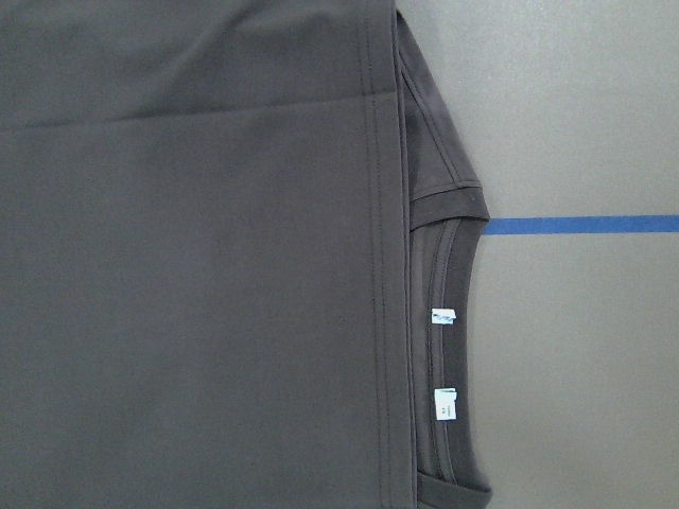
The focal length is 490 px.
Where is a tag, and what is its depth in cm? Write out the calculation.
Pixel: (444, 397)
Endpoints: (445, 388), (445, 419)
Size in the image = 419 − 388 = 31 px
Physical size ≈ 1.9 cm
Distance = focal length × physical size ÷ size in the image = 490 × 1.9 ÷ 31 = 30.0 cm
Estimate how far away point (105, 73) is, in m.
0.32
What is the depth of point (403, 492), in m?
0.30
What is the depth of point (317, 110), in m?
0.30
